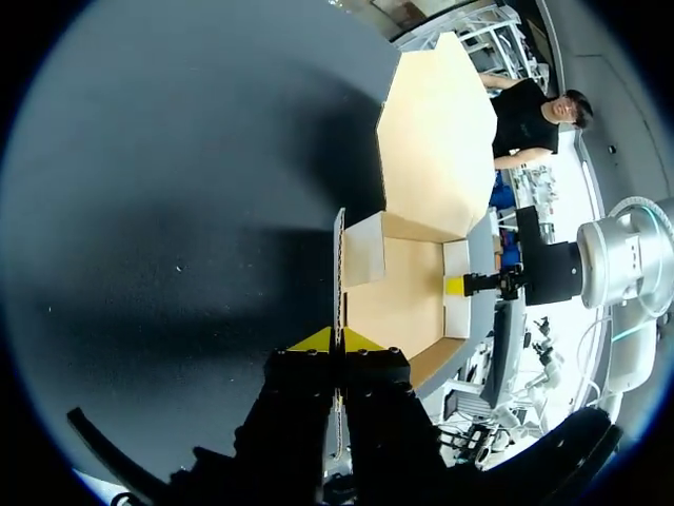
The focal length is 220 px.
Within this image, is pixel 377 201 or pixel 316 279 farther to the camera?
pixel 377 201

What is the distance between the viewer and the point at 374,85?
24.4 centimetres

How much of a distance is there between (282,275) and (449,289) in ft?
0.728

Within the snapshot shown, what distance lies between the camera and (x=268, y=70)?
144mm

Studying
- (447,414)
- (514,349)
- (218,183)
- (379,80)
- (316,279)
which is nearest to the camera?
(218,183)

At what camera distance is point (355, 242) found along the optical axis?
0.162 m

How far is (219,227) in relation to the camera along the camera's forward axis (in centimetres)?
11.8

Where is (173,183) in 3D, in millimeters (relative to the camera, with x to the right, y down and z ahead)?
(-97, -37, 100)

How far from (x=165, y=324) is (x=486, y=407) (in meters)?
2.039

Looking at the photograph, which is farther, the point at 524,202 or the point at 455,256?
the point at 524,202

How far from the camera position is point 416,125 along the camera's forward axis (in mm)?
146

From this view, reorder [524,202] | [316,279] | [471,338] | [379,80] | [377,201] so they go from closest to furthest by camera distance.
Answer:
[316,279] < [377,201] < [379,80] < [471,338] < [524,202]

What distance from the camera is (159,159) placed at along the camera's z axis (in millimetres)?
93

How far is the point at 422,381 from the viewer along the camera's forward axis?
0.171 meters

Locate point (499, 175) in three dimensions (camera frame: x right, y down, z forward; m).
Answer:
(3.230, -1.451, 3.450)

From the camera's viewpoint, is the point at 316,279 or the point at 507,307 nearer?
the point at 316,279

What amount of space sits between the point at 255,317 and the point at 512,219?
461.7cm

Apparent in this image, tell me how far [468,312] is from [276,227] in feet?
0.835

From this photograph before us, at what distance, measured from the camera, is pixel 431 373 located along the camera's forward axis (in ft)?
0.595

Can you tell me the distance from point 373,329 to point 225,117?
0.206 metres

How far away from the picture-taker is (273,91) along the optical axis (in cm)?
14.7

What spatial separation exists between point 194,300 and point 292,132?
139 millimetres

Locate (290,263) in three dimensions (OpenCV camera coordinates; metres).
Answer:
(-0.033, 0.010, 0.147)
